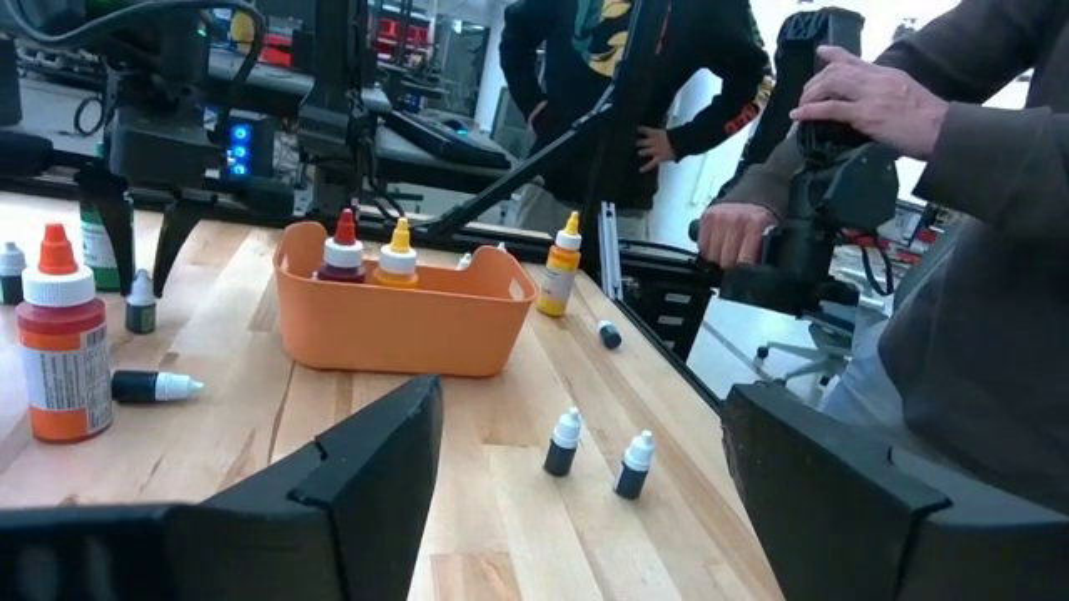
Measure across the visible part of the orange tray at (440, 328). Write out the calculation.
Physical size ≈ 18.7 cm
Opposite edges: (278, 290), (521, 324)
Size in pixels = √((521 − 278)² + (324 − 290)²) = 245 px
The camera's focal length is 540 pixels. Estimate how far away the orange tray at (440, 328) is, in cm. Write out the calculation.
Depth = focal length × physical size ÷ size in pixels = 540 × 18.7 ÷ 245 = 41.2 cm
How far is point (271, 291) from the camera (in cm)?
52.7
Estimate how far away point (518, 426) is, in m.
0.433
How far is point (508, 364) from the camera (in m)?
0.513
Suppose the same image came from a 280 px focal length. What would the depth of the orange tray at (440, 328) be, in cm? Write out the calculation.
Depth = focal length × physical size ÷ size in pixels = 280 × 18.7 ÷ 245 = 21.4 cm
